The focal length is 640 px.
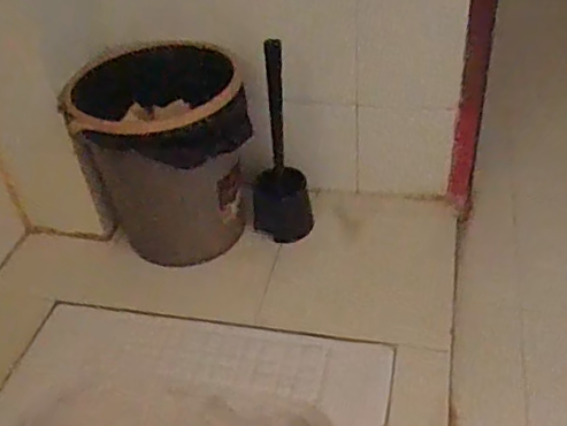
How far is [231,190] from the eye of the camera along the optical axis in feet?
3.567

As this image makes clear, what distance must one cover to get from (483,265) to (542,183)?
12.71 inches

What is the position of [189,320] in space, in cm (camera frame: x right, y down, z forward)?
(-15.2, 17.4, 103.7)

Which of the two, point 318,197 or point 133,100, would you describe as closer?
point 133,100

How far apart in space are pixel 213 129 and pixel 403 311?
42.0cm

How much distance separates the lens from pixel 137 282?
3.620ft

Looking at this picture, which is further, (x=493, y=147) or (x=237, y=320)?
(x=493, y=147)

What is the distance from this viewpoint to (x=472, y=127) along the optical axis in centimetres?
110.2

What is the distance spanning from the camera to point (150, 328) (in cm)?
102.6

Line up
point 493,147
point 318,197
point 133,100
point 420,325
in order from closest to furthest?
1. point 420,325
2. point 133,100
3. point 318,197
4. point 493,147

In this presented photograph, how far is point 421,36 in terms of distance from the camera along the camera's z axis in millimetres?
1103

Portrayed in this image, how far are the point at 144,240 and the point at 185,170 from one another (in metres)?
0.172

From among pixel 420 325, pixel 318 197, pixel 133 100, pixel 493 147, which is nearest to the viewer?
pixel 420 325

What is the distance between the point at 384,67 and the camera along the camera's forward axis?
1.111 metres

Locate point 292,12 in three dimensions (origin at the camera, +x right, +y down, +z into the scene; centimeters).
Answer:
(1.6, -34.9, 111.7)

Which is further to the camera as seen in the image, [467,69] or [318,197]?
[318,197]

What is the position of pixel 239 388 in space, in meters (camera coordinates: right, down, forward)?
(-0.064, 0.259, 0.945)

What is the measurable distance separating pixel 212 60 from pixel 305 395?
0.595 metres

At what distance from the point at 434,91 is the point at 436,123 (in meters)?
0.059

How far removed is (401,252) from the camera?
1.095 metres

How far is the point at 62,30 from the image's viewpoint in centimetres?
108.4

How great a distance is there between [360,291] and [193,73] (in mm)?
476

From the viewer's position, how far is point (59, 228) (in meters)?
1.236
